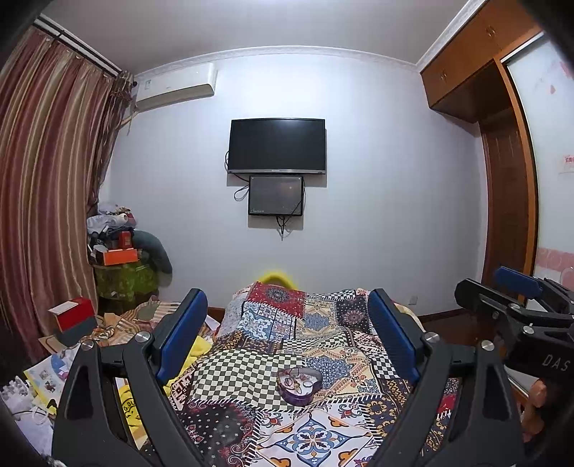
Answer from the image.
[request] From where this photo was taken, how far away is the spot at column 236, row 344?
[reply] ~22.4 inches
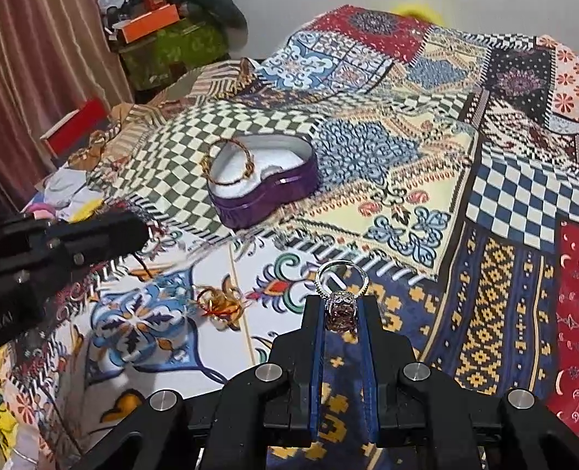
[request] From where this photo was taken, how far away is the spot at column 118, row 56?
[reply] ~59.9 inches
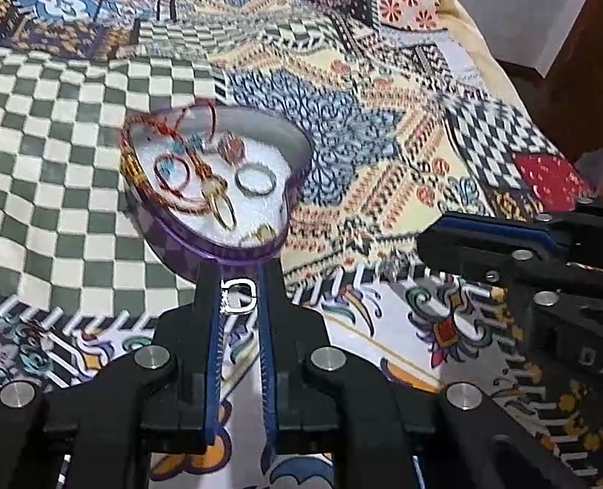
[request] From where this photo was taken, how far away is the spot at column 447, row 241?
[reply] ~6.6 inches
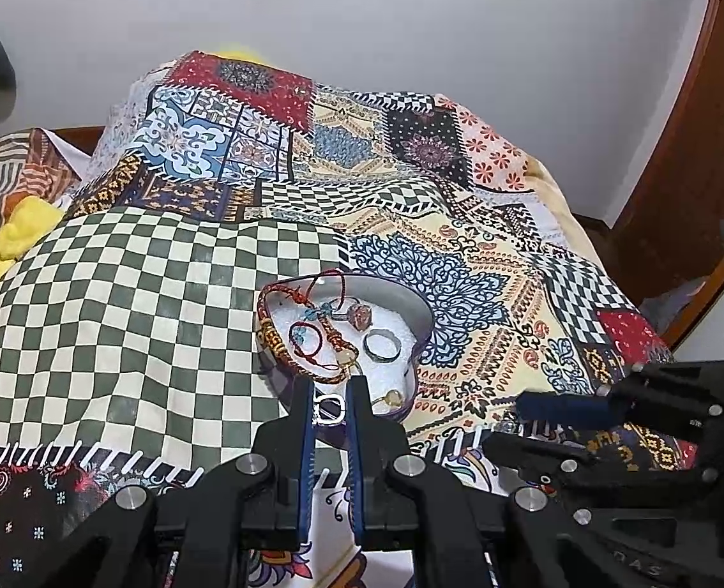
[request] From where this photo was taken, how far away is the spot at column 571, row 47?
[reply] ~49.0 inches
